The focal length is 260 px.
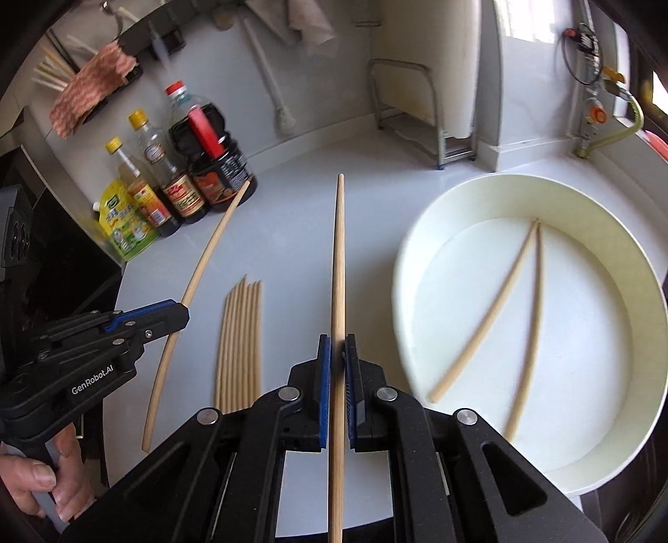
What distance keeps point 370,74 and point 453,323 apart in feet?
1.554

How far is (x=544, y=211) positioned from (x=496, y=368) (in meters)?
0.192

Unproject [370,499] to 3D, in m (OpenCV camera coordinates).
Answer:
(0.029, 0.175, 0.155)

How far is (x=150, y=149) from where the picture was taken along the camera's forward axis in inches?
12.02

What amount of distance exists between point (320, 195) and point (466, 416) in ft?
1.209

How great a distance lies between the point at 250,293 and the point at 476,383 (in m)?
0.259

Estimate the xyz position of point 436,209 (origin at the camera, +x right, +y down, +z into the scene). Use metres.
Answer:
(0.089, -0.066, 0.208)

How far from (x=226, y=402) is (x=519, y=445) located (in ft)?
0.886

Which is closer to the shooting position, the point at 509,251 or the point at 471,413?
the point at 471,413

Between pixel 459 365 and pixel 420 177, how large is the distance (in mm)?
289

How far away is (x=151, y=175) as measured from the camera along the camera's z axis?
36.6cm

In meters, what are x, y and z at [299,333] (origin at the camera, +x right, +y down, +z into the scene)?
(-0.037, 0.050, 0.258)

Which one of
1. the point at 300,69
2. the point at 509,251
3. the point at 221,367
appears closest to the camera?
the point at 509,251

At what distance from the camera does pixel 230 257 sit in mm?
354

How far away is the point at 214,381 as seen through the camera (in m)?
0.248

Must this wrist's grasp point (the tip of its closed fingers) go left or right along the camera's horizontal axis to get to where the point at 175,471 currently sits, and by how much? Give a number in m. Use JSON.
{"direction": "left", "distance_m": 0.047}

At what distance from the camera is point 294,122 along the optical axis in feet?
1.408

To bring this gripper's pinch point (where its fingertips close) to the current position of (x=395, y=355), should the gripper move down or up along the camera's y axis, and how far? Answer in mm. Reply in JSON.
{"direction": "down", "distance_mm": 27}

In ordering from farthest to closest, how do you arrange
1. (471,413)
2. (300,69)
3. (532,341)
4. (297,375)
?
(300,69) > (532,341) > (297,375) > (471,413)

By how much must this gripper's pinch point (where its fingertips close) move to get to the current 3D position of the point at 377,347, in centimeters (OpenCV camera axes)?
(3.7, 2.1, 10.2)

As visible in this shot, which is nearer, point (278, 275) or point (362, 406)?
point (362, 406)

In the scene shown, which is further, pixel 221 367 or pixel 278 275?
pixel 278 275

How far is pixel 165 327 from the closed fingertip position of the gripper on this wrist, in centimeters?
11.0

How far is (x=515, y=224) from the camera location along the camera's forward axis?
0.233 m

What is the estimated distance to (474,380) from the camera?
16.8cm

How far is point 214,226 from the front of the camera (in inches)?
16.41

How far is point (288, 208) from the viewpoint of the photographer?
1.259ft
